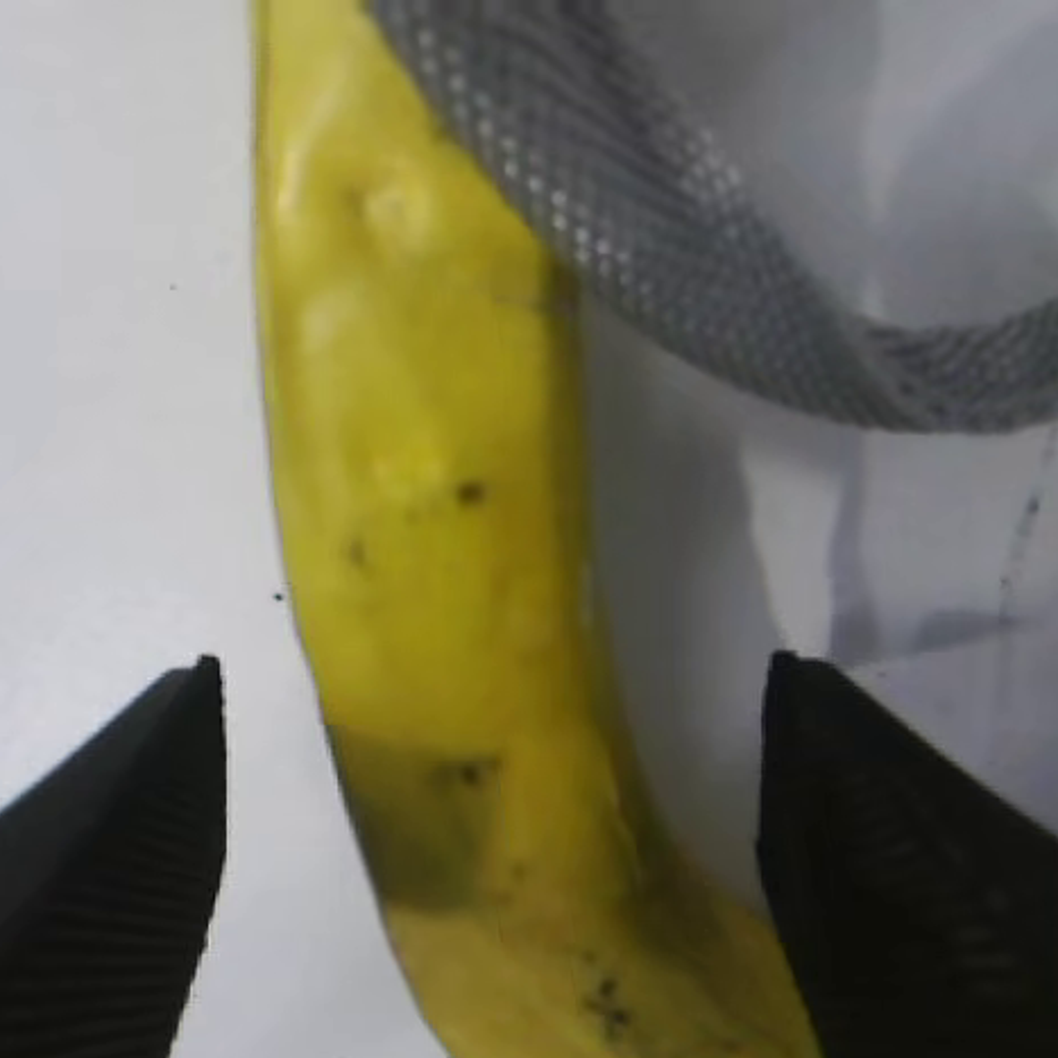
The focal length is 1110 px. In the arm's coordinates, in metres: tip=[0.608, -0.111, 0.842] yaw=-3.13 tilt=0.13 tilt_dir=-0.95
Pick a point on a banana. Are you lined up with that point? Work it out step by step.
Banana: at (569, 957)
Where the gripper would land: (485, 736)
Gap right in the picture ~ 0.009 m
Gap up in the picture ~ -0.017 m
Picture right, in the arm's axes = (cos(yaw), sin(yaw)) = (cos(-3.13), sin(-3.13)) = (-1.000, -0.012)
Picture up, in the arm's axes = (-sin(yaw), cos(yaw)) = (0.012, -1.000)
Move = gap right * picture right + gap up * picture up = 0.009 * (-1.000, -0.012) + (-0.017) * (0.012, -1.000) = (-0.009, 0.017) m
New position = tip + move = (0.608, -0.111) + (-0.009, 0.017) = (0.599, -0.094) m
Distance to move = sqrt((-0.009)**2 + 0.017**2) = 0.019 m
Lined up (within 0.02 m)? 0.019 < 0.02, so yes
